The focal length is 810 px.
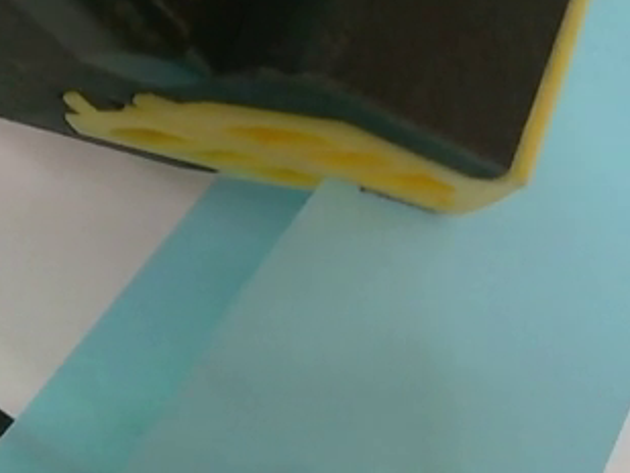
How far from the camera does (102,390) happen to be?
0.461 ft

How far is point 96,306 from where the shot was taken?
0.147 meters

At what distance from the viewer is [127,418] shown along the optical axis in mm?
140

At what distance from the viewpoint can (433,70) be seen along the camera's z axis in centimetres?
7.4

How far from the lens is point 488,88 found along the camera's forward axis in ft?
0.267

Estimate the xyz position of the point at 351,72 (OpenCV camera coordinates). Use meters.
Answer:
(0.003, -0.013, 0.067)

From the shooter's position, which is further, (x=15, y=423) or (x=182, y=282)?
(x=182, y=282)

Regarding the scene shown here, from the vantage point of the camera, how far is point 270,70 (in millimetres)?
65

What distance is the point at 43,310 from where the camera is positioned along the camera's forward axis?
0.469 ft

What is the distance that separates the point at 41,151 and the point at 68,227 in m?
0.017

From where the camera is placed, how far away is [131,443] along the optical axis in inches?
5.43

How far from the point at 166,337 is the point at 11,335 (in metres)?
0.028

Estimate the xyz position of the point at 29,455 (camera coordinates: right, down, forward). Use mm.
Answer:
(-49, 38, 132)

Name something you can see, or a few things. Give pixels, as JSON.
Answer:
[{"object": "paper", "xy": [459, 357]}]

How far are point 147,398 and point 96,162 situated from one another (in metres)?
0.049
